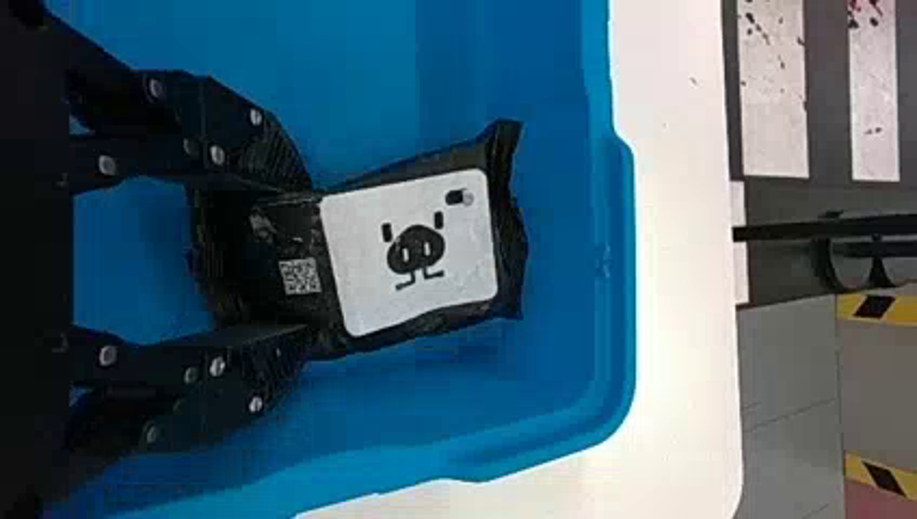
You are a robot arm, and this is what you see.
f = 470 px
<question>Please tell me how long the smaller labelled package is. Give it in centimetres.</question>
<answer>11.8</answer>
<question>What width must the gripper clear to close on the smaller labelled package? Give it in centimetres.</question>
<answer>6.9</answer>
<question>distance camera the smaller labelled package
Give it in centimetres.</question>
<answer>18.6</answer>
